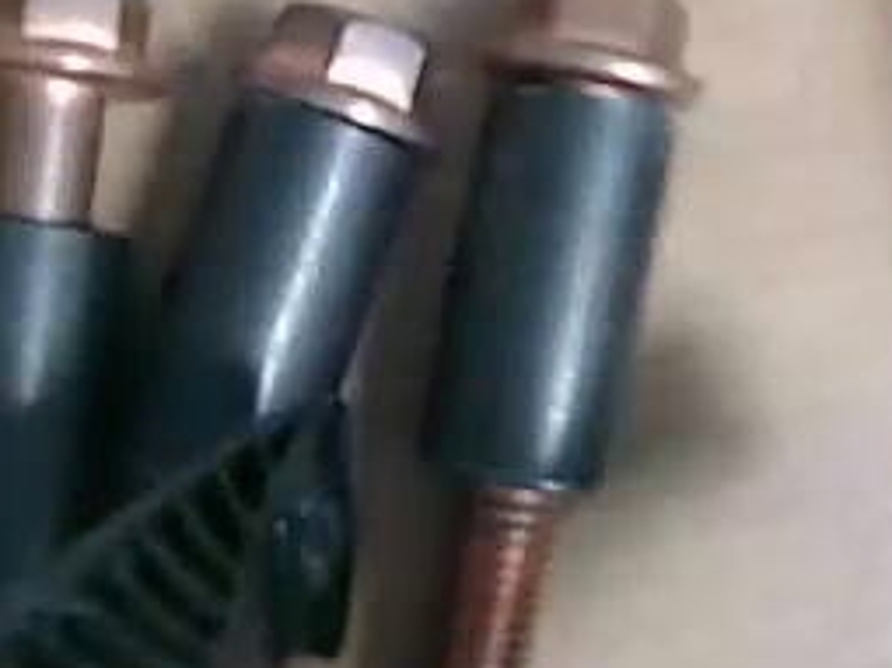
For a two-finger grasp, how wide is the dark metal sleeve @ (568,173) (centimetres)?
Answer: 1.8 centimetres.
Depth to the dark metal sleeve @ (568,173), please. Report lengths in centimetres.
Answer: 14.4 centimetres.
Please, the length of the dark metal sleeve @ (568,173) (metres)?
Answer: 0.036 metres.
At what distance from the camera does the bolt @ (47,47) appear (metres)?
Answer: 0.145 metres.
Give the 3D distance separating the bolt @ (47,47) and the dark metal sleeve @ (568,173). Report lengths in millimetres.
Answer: 49 millimetres.
